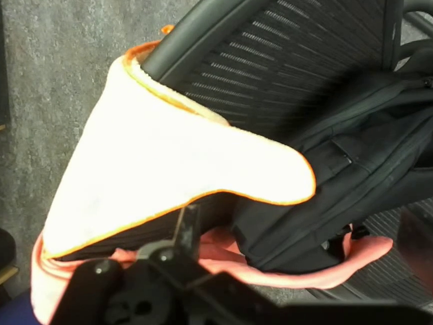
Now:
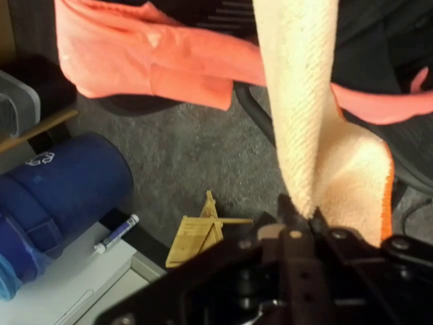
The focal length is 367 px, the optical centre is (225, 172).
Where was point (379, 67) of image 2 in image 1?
[316, 255]
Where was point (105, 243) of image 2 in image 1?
out of view
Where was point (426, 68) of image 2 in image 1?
[350, 228]
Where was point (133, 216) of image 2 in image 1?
out of view
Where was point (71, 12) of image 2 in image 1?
[48, 276]
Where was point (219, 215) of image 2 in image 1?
out of view
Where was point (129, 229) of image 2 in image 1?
out of view
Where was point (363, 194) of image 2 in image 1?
out of view
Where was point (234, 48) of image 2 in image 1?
hidden
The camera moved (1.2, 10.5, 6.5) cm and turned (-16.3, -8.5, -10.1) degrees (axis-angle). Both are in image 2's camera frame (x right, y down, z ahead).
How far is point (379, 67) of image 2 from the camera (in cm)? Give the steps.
In image 1: (316, 255)
Lens distortion: small
Corrected for the turn = (316, 255) rotated by (16.3, 8.5, 10.1) degrees = (365, 171)
Disparity in y = 171 − 67 = 104 px
Pixels from centre = 171 − 172 = -1 px
Depth = (focal length × move down − pixels from centre × move ahead) ÷ disparity = (367 × 10.5 − (-1) × 6.5) ÷ 104 = (3853.5 − (-6.5)) ÷ 104 = 3860 ÷ 104 = 37.1 cm
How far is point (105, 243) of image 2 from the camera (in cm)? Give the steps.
In image 1: out of view, so can't triangulate
Estimated depth ≈ 234.5 cm
